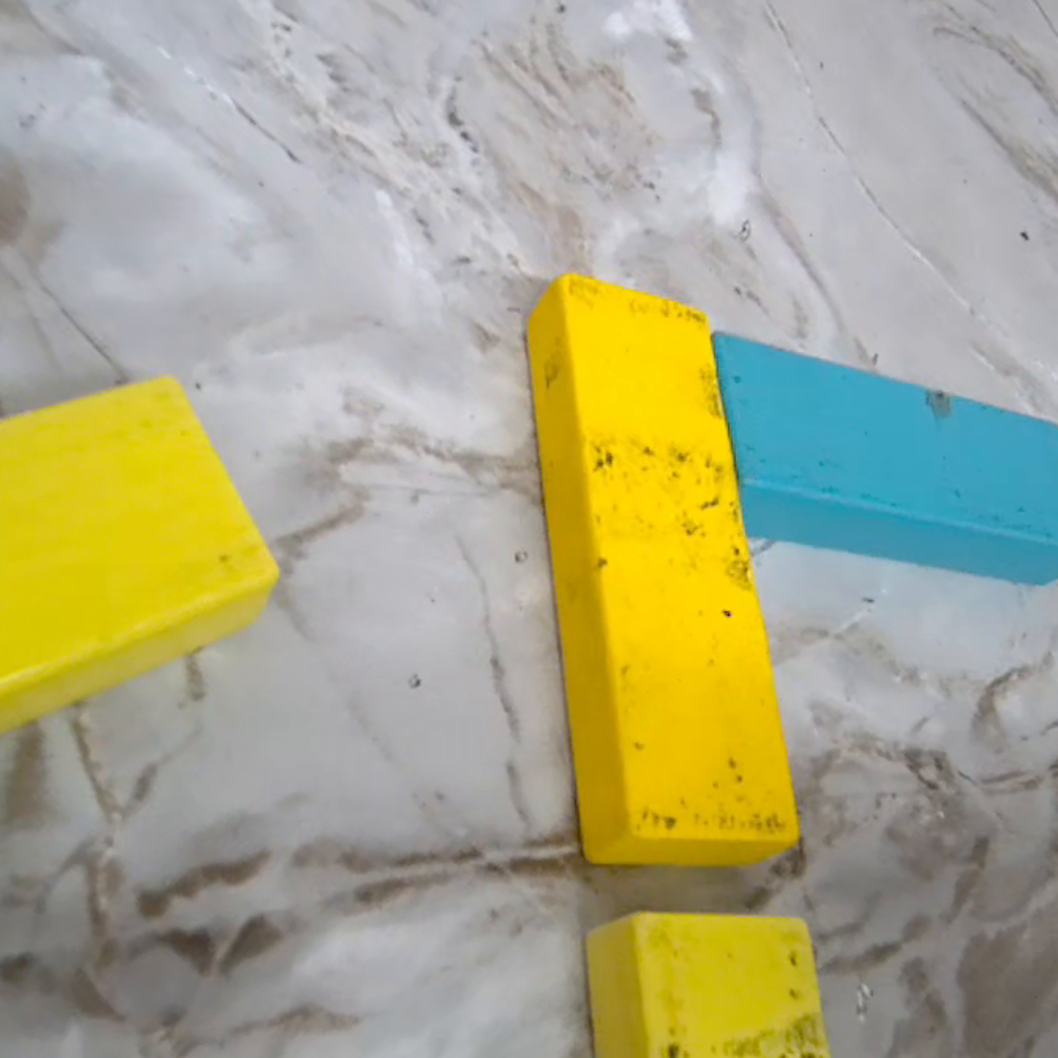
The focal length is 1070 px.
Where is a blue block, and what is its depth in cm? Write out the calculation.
Position in the image: (877, 468)
Edges: (876, 557), (920, 389)
Apparent size = sqrt((920 - 876)**2 + (557 - 389)**2) = 174 px
Actual size ~ 3.2 cm
Distance = focal length * actual size / apparent size = 1070 * 3.2 / 174 = 19.7 cm
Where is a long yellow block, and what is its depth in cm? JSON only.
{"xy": [687, 796], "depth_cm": 14.9}
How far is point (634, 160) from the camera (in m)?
0.22
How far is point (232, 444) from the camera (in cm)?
15.4
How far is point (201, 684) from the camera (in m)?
0.14
